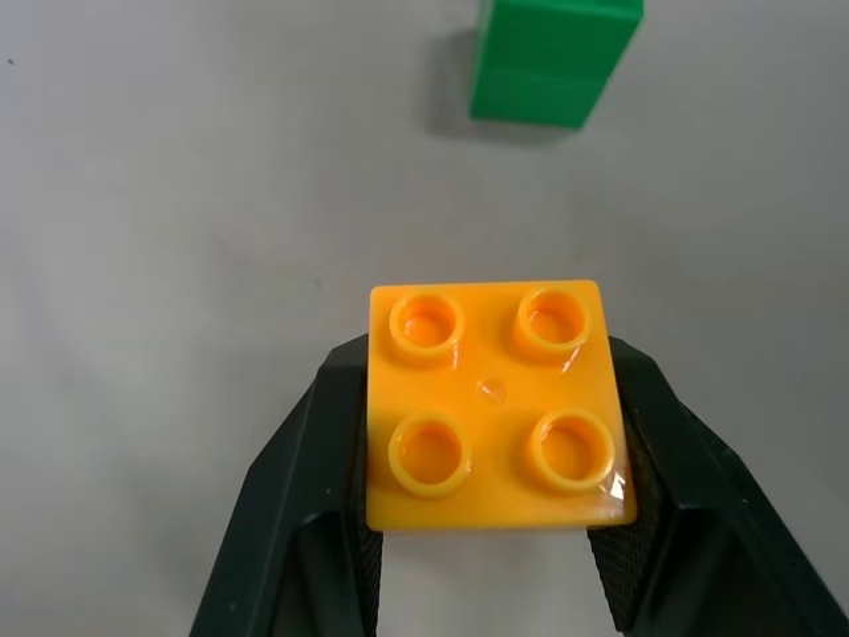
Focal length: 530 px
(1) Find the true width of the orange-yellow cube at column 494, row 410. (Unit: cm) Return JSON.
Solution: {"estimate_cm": 3.4}
